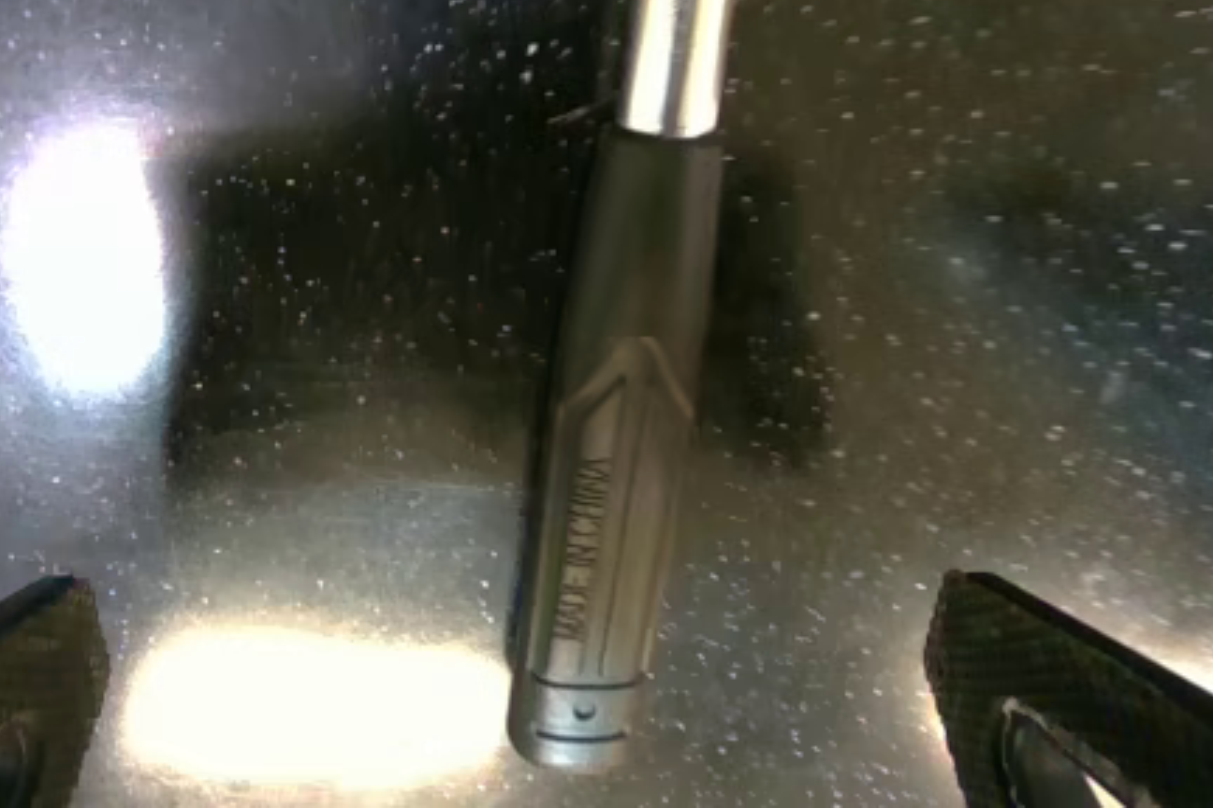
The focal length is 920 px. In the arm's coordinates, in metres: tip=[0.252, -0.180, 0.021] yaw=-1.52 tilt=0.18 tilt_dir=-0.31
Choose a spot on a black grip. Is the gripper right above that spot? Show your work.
Black grip: at (607, 503)
Spot straight below the gripper: (517, 562)
Error right in the image ~ 0.009 m
Error up in the image ~ 0.011 m
Image right, in the arm's axes = (cos(yaw), sin(yaw)) = (cos(-1.52), sin(-1.52)) = (0.051, -0.999)
Image up, in the arm's axes = (-sin(yaw), cos(yaw)) = (0.999, 0.051)
Move = error right * image right + error up * image up = 0.009 * (0.051, -0.999) + 0.011 * (0.999, 0.051) = (0.011, -0.008) m
Goal = tip + move = (0.252, -0.180) + (0.011, -0.008) = (0.263, -0.188) m
Distance to move = sqrt(0.011**2 + (-0.008)**2) = 0.014 m
Lined up (within 0.02 m)? 0.014 < 0.02, so yes
